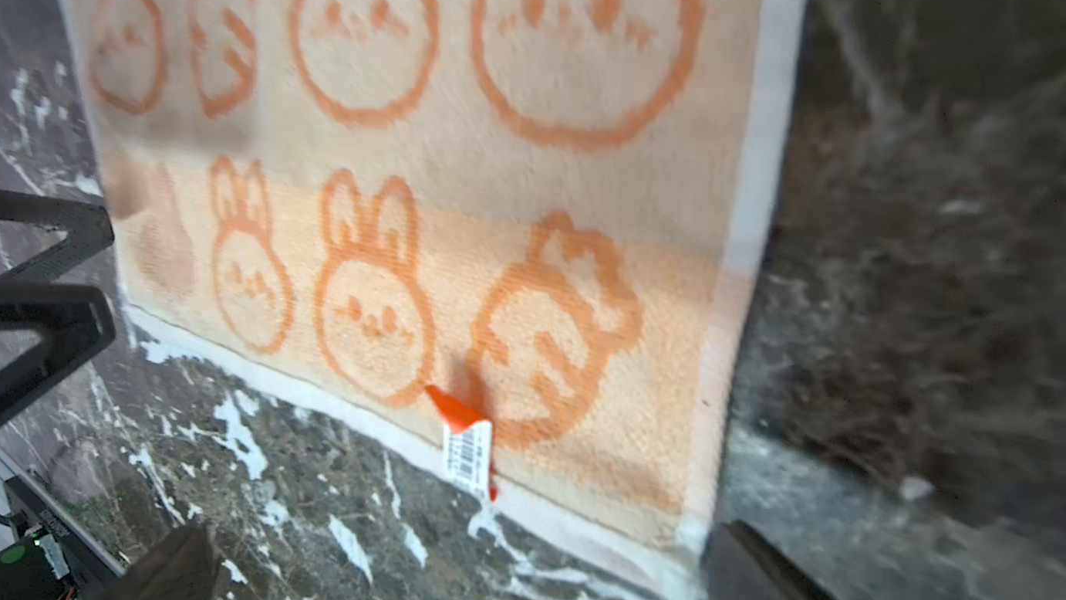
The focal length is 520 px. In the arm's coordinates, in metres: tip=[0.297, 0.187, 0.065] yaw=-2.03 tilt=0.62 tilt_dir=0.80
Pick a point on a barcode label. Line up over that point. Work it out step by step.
Barcode label: pixel (469, 445)
Where the gripper would land: (559, 416)
Offset right in the image: about -0.027 m
Offset up in the image: about -0.018 m
Image right, in the arm's axes = (cos(yaw), sin(yaw)) = (cos(-2.03), sin(-2.03)) = (-0.443, -0.896)
Image up, in the arm's axes = (-sin(yaw), cos(yaw)) = (0.896, -0.443)
Move = offset right * image right + offset up * image up = -0.027 * (-0.443, -0.896) + (-0.018) * (0.896, -0.443) = (-0.004, 0.032) m
Goal = tip + move = (0.297, 0.187) + (-0.004, 0.032) = (0.293, 0.219) m
Distance to move = sqrt((-0.004)^2 + 0.032^2) = 0.032 m
Already lined up (within 0.02 m)? 0.032 >= 0.02, so no
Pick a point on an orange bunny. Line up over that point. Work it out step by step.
Orange bunny: pixel (587, 8)
Where the gripper would land: (559, 416)
Offset right in the image: about 0.002 m
Offset up in the image: about 0.091 m
Image right, in the arm's axes = (cos(yaw), sin(yaw)) = (cos(-2.03), sin(-2.03)) = (-0.443, -0.896)
Image up, in the arm's axes = (-sin(yaw), cos(yaw)) = (0.896, -0.443)
Move = offset right * image right + offset up * image up = 0.002 * (-0.443, -0.896) + 0.091 * (0.896, -0.443) = (0.081, -0.042) m
Goal = tip + move = (0.297, 0.187) + (0.081, -0.042) = (0.378, 0.145) m
Distance to move = sqrt(0.081^2 + (-0.042)^2) = 0.091 m
Already lined up (within 0.02 m)? 0.091 >= 0.02, so no
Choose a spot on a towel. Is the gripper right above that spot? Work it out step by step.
Towel: pixel (433, 21)
Where the gripper would land: (559, 416)
Offset right in the image: about -0.036 m
Offset up in the image: about 0.090 m
Image right, in the arm's axes = (cos(yaw), sin(yaw)) = (cos(-2.03), sin(-2.03)) = (-0.443, -0.896)
Image up, in the arm's axes = (-sin(yaw), cos(yaw)) = (0.896, -0.443)
Move = offset right * image right + offset up * image up = -0.036 * (-0.443, -0.896) + 0.090 * (0.896, -0.443) = (0.097, -0.008) m
Goal = tip + move = (0.297, 0.187) + (0.097, -0.008) = (0.394, 0.179) m
Distance to move = sqrt(0.097^2 + (-0.008)^2) = 0.097 m
Lined up (within 0.02 m)? 0.097 >= 0.02, so no
